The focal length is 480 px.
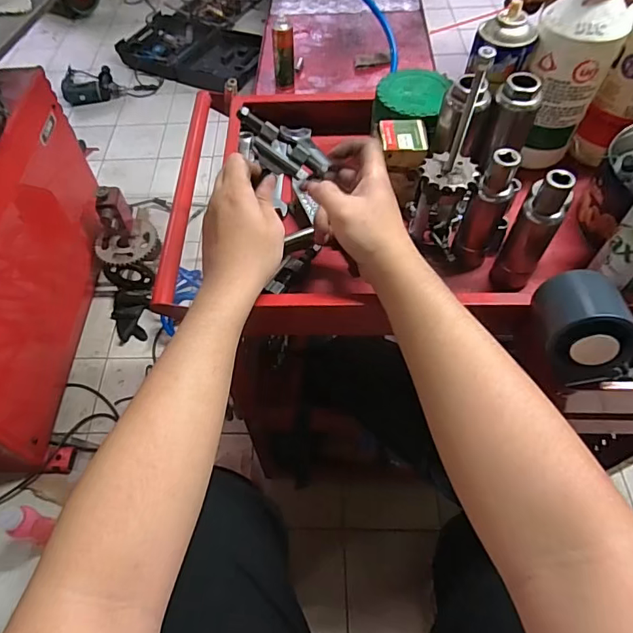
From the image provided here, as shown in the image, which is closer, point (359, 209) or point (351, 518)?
point (359, 209)

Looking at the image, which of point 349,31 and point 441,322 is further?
point 349,31

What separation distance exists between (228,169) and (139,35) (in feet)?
7.339

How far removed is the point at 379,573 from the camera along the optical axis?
1039 millimetres

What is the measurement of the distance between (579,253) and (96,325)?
1163 millimetres

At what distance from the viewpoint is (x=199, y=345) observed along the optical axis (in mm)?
386

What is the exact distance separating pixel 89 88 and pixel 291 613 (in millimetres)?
2114

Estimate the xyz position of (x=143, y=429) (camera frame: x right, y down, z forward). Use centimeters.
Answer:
(-12.7, 8.2, 34.2)

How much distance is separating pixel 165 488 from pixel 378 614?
2.714ft

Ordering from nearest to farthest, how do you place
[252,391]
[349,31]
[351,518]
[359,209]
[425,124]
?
[359,209] < [425,124] < [252,391] < [351,518] < [349,31]

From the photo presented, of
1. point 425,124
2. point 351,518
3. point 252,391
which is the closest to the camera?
point 425,124

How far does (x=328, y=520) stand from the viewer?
105.2 cm

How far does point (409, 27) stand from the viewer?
1.878 metres

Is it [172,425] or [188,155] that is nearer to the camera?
[172,425]

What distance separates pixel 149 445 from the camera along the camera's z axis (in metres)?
0.336

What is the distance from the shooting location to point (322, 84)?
5.420 ft

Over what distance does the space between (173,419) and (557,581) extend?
0.866ft

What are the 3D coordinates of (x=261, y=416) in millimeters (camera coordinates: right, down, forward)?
(-89, 156, 747)

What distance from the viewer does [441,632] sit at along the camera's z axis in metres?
0.508

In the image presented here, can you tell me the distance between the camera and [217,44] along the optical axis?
7.108ft

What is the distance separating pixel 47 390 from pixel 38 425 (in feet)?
0.279

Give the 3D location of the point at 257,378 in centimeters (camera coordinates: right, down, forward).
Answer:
(-9.7, 9.9, 76.6)

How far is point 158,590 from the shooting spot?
32.1 centimetres
